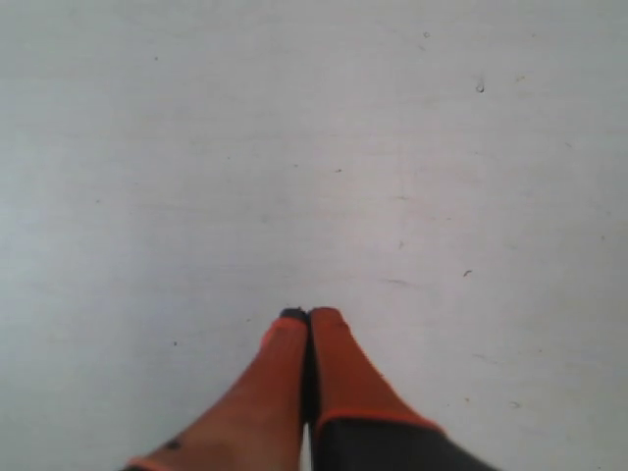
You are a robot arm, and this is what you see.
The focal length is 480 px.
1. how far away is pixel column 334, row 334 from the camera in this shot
0.100 m
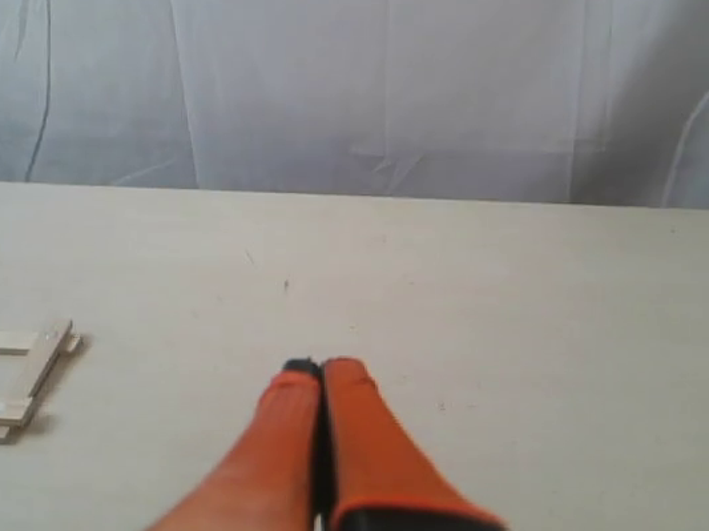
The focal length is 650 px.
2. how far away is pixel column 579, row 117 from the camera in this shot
0.743 m
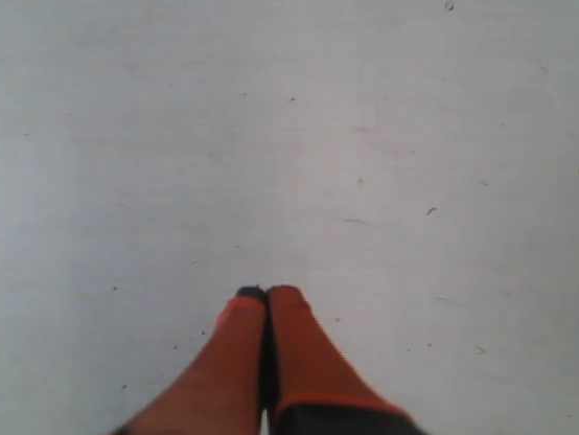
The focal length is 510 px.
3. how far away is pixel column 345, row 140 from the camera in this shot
0.233 m
